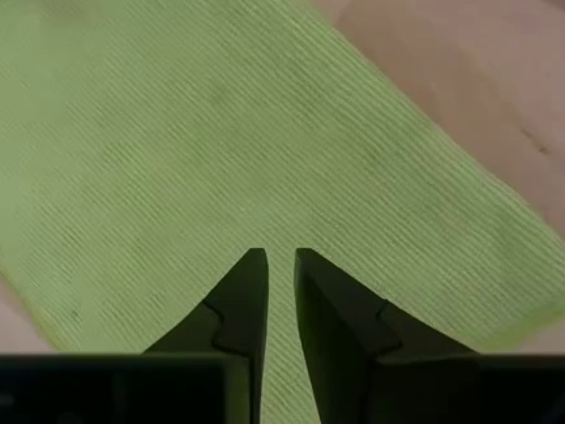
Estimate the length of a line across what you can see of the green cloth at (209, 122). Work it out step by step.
Real size ≈ 16.6 cm
Edge pixels: (33, 316), (312, 11)
Size in the image = √((312 − 33)² + (316 − 11)²) = 413 px
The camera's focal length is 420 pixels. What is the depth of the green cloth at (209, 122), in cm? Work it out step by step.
Distance from the camera = focal length × real size ÷ size in the image = 420 × 16.6 ÷ 413 = 16.9 cm
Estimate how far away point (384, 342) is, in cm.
6.1
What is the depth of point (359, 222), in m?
0.156
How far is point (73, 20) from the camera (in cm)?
17.2
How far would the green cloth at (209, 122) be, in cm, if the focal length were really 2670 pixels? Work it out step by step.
Distance from the camera = focal length × real size ÷ size in the image = 2670 × 16.6 ÷ 413 = 107.3 cm
